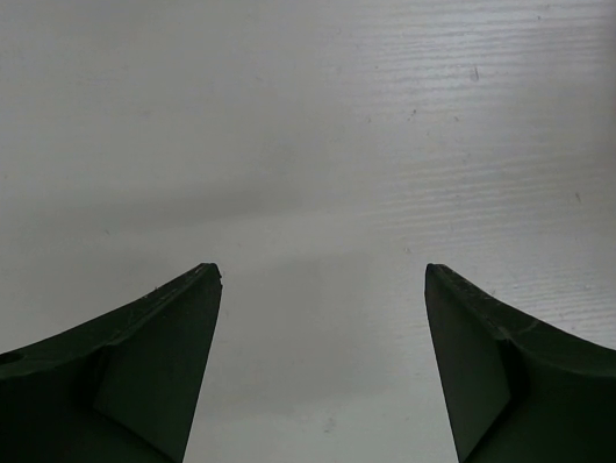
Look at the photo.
[INFO] depth at the spot at pixel 306,443: 0.25 m
[INFO] the spot at pixel 398,148 camera distance: 0.22 m
[INFO] depth reading for the spot at pixel 355,400: 0.25 m
[INFO] the spot at pixel 158,239 depth: 0.24 m
[INFO] more remote of the spot at pixel 235,28 and the spot at pixel 450,283: The spot at pixel 235,28
